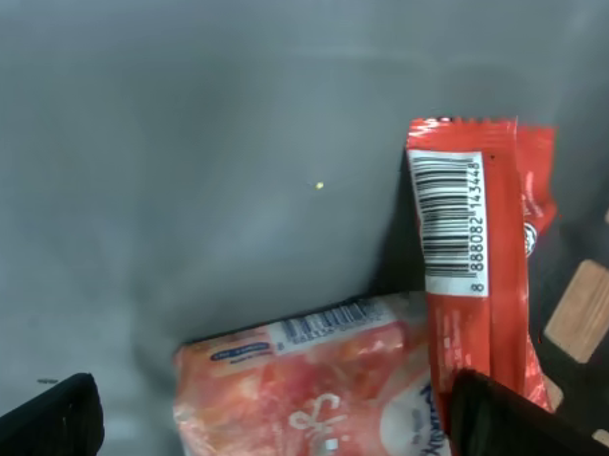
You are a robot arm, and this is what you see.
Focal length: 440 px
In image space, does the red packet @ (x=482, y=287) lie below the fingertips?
No.
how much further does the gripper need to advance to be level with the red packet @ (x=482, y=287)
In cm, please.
0.9 cm from the fingertips.
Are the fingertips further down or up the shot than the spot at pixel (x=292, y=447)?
The fingertips are further up in the shot.
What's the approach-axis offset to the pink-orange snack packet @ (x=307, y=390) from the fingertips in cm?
About 0.8 cm along the axis.
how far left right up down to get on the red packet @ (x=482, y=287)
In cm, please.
4.4 cm right and 2.2 cm up, then it's aligned.
